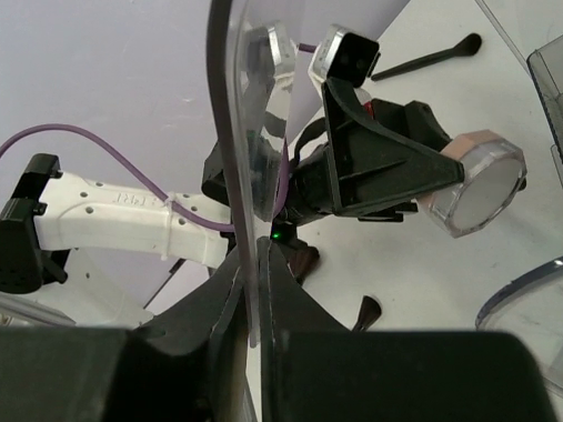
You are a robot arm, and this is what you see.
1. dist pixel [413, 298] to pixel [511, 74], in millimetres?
292
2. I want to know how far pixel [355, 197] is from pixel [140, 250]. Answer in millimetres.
235
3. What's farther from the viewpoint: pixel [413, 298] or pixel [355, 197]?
pixel [413, 298]
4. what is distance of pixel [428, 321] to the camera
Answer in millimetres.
453
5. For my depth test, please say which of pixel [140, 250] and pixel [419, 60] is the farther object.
pixel [419, 60]
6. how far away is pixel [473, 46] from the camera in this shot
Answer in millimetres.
578
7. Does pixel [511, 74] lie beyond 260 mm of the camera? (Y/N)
Y
